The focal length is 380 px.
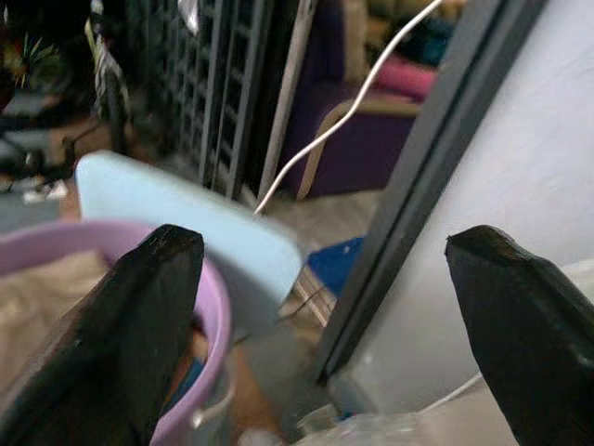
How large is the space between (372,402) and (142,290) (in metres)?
0.959

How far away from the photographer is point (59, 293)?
0.459 m

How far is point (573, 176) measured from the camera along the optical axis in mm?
494

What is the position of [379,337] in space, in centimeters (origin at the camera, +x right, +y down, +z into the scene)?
(18.9, 26.9, 85.4)

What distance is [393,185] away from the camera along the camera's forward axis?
68.5 cm

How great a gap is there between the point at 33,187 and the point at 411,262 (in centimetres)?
135.6

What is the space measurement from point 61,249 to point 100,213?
0.085 meters

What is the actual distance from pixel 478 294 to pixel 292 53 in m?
1.191

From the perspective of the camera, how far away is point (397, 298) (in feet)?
2.602

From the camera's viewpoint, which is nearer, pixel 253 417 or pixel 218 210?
pixel 218 210

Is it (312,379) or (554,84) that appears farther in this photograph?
(312,379)

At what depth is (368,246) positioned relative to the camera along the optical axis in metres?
0.766

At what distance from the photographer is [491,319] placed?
8.2 centimetres

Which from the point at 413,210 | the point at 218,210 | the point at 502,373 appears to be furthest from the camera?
the point at 413,210

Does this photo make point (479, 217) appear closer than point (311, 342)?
Yes

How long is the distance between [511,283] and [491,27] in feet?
1.784

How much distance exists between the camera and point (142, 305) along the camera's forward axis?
0.215 ft

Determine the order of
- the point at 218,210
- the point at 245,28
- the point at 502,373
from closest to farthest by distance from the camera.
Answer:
the point at 502,373 → the point at 218,210 → the point at 245,28

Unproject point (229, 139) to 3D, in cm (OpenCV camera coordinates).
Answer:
(-24.3, -29.1, 136.8)

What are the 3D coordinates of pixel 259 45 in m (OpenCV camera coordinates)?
(-0.104, -0.492, 1.059)

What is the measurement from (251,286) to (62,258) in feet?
0.815

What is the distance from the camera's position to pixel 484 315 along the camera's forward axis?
3.35 inches

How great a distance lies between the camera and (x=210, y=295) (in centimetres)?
45.4
